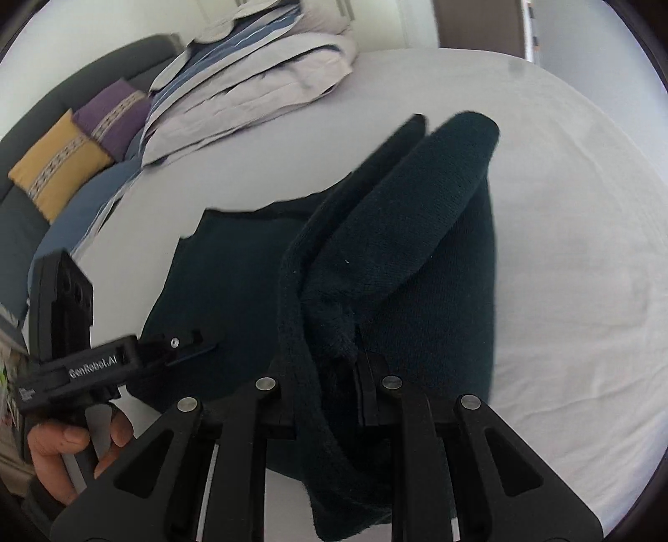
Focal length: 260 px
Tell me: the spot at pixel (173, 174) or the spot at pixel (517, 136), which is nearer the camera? the spot at pixel (517, 136)
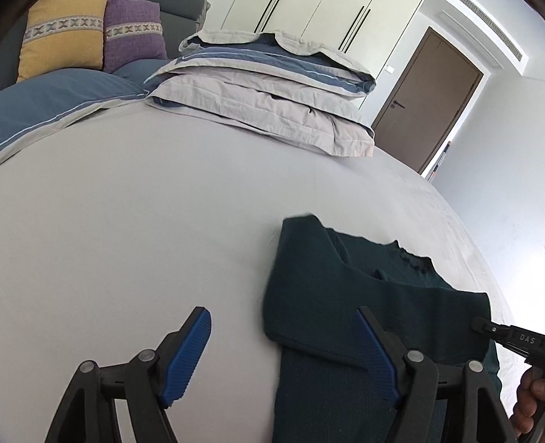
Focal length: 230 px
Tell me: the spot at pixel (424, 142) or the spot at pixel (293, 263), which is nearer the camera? the spot at pixel (293, 263)
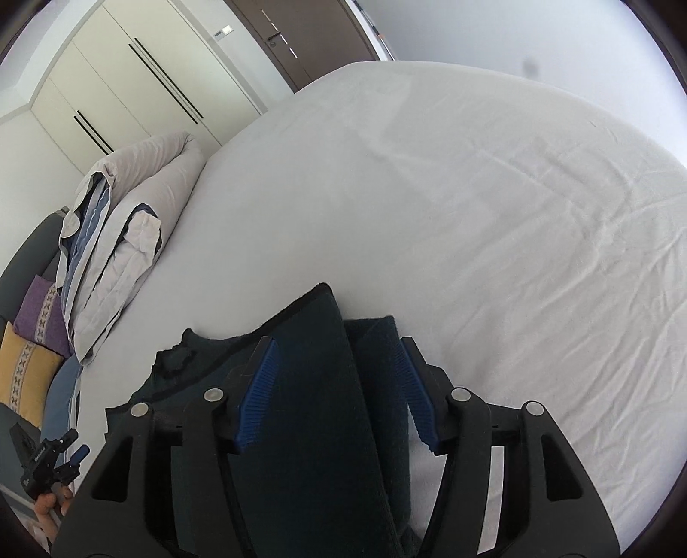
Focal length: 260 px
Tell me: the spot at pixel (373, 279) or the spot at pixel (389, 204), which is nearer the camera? the spot at pixel (373, 279)
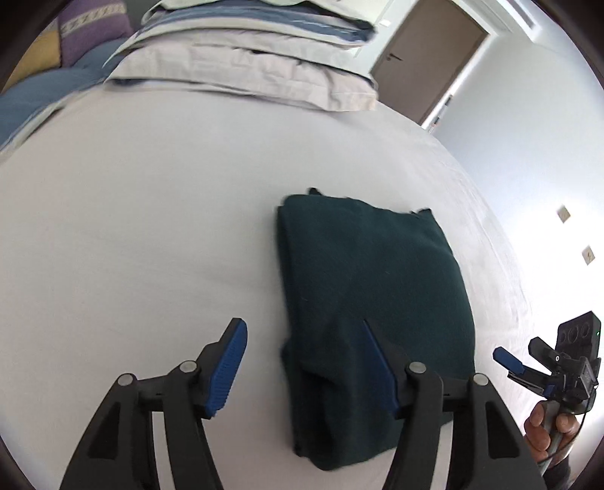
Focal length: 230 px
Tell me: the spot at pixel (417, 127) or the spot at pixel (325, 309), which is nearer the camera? the spot at pixel (325, 309)
